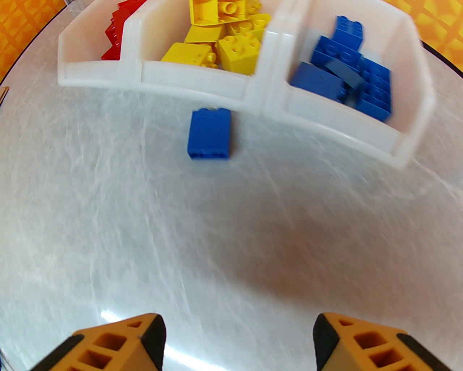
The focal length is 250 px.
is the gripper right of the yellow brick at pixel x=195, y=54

yes

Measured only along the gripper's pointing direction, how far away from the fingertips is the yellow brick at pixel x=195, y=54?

roughly 15.8 centimetres

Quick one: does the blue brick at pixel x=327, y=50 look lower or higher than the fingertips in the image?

higher

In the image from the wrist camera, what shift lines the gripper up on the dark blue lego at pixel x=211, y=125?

1.9 centimetres left, 5.1 centimetres up

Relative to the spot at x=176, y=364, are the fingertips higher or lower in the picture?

higher

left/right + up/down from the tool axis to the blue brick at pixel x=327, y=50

8.6 centimetres right, 12.5 centimetres up

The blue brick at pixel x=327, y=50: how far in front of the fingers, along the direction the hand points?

roughly 17.0 centimetres

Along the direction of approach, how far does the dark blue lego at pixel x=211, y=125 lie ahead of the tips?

roughly 13.1 centimetres

